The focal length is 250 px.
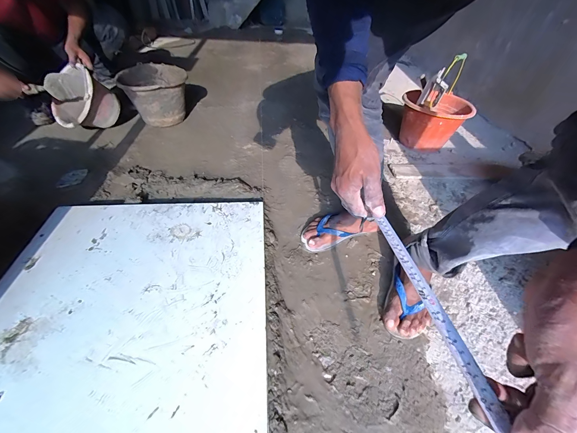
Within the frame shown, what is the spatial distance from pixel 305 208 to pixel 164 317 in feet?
1.68

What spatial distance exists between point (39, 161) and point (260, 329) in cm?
102.9

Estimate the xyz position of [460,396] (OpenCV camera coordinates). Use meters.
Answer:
(0.335, 0.350, 0.494)

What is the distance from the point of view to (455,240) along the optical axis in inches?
18.35

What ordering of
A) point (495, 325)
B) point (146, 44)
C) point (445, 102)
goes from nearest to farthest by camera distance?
point (495, 325) < point (445, 102) < point (146, 44)

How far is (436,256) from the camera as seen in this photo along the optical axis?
53.2 centimetres

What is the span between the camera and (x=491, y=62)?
1352 mm

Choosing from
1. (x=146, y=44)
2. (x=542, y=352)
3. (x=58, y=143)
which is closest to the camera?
(x=542, y=352)

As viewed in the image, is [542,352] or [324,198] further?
[324,198]

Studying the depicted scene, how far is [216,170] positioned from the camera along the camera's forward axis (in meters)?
0.96

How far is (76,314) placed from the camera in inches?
21.00

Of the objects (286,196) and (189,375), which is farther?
(286,196)

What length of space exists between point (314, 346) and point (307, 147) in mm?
794

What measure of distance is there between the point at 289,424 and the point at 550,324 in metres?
0.45

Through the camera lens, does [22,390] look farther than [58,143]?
No

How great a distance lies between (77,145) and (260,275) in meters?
0.97

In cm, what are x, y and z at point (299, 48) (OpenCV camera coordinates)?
(8.2, -131.0, 197.5)

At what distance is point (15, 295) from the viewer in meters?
0.55

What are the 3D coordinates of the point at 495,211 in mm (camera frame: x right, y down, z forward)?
(311, -8, 381)

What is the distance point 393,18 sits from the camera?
1.354ft

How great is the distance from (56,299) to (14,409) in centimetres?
19.7

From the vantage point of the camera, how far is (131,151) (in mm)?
1007

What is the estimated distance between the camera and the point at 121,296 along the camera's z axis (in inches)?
22.33
